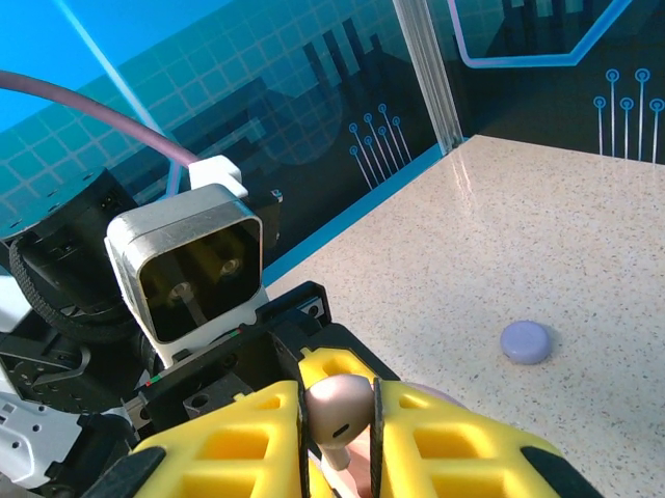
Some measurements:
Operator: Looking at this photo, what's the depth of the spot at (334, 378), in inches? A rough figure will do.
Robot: It's roughly 3 in from the lens.
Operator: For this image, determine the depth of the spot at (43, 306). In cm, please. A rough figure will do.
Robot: The camera is 19 cm from the spot at (43, 306).
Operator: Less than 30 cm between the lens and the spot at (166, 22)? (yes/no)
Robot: no
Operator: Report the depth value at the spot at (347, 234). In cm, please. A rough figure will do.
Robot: Roughly 75 cm.
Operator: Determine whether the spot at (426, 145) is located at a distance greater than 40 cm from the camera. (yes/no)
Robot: yes
